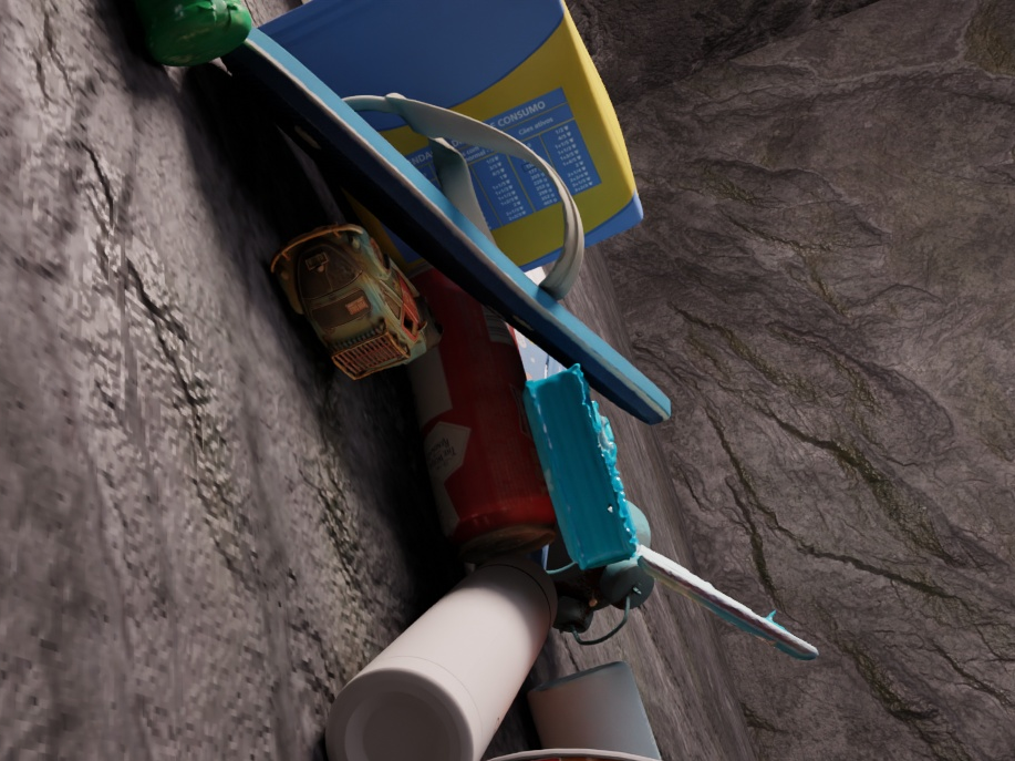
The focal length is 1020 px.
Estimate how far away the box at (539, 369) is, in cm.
68.6
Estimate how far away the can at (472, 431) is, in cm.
57.4
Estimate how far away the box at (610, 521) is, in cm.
55.6
